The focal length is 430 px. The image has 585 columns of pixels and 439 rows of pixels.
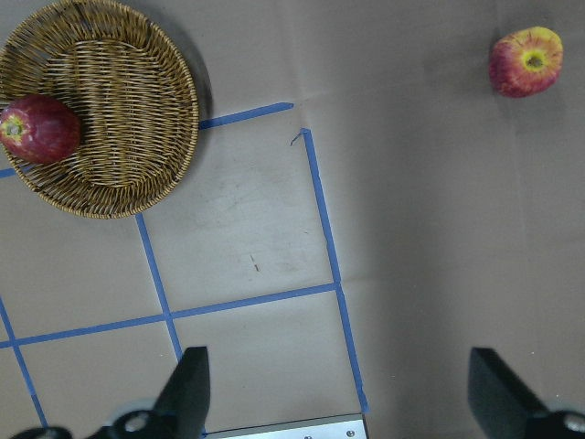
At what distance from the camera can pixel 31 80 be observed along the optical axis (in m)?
0.518

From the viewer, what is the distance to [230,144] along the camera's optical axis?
0.531 metres

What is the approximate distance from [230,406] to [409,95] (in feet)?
1.590

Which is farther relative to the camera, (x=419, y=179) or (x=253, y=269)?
(x=253, y=269)

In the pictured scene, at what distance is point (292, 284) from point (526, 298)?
0.300 metres

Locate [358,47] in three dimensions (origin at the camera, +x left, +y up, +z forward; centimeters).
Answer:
(-6.8, 20.0, 49.5)

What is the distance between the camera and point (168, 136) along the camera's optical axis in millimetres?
526

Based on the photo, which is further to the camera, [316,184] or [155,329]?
[155,329]

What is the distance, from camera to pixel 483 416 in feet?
0.427

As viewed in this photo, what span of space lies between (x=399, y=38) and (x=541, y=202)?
10.27 inches

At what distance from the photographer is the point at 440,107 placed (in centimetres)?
50.3

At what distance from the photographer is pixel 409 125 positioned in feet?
1.675

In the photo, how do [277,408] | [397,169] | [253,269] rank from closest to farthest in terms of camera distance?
1. [397,169]
2. [253,269]
3. [277,408]

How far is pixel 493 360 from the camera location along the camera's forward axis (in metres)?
0.130

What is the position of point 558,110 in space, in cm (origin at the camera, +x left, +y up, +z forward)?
(-30.0, 12.7, 49.5)

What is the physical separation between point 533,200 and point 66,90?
58.8 centimetres

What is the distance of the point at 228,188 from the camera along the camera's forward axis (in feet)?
1.783

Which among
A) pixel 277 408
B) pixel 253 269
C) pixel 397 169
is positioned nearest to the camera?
pixel 397 169

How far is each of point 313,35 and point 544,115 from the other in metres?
0.286

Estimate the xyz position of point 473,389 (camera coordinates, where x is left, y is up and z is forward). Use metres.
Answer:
(-0.056, -0.055, 0.138)

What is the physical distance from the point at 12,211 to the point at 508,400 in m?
0.633

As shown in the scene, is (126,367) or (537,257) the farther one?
(126,367)

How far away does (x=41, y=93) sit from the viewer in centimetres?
52.3
